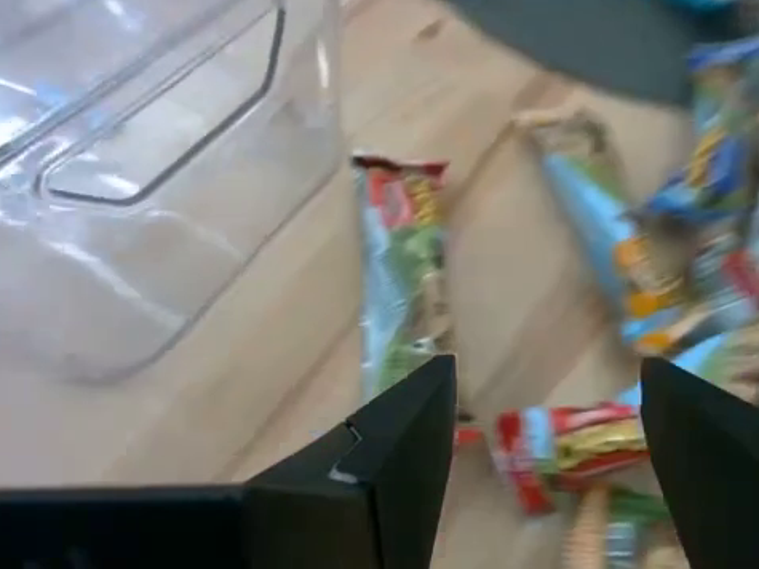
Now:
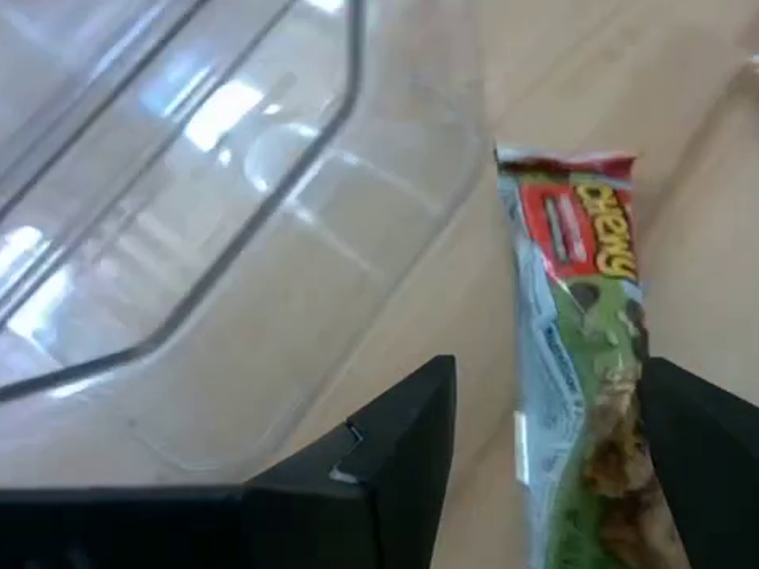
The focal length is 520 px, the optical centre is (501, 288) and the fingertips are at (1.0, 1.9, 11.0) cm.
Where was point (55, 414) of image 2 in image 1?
out of view
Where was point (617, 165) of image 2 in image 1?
[433, 168]
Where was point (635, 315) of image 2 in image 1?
[437, 246]
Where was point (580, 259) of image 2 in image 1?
[406, 218]
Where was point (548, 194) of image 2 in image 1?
[386, 180]
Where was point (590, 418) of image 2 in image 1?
[409, 307]
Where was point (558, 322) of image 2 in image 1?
[390, 251]
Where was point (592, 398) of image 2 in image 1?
[411, 296]
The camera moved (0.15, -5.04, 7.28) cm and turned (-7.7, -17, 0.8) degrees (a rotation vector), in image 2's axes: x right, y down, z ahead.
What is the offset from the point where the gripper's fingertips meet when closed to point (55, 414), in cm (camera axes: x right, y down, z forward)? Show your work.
Same point in image 1: out of view, so can't triangulate
Estimated depth ≈ 16.1 cm
Right of the camera ≈ -14.0 cm
Down from the camera ≈ 4.0 cm
Offset = (right, down, depth) - fingertips = (-14.0, 4.0, 16.1) - (1.0, 1.9, 11.0) = (-15.0, 2.1, 5.1) cm
Would closing now pinch that exact spot? no
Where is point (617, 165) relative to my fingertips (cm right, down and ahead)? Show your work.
Same point in image 1: (433, 168)
Lens distortion: small
Without the rotation = (433, 168) rotated by (7.7, 17, -0.8) degrees = (587, 90)
Shift in y = 90 - 165 = -75 px
Pixels from centre = 90 - 288 = -198 px
Depth = (focal length · move down - pixels from centre · move ahead) / shift = (520 · (-5.04) - (-198) · 7.28) / (-75) = (-2620.8 - (-1441.44)) / (-75) = -1179.36 / (-75) = 15.7 cm
Right of the camera = (x - centre x) · depth / focal length = (617 - 501) · 15.7 / 520 = 3.5 cm
Down from the camera = (y - centre y) · depth / focal length = (165 - 288) · 15.7 / 520 = -3.7 cm
Offset = (right, down, depth) - fingertips = (3.5, -3.7, 15.7) - (1.0, 1.9, 11.0) = (2.5, -5.6, 4.7) cm
Would closing now pinch that exact spot? no
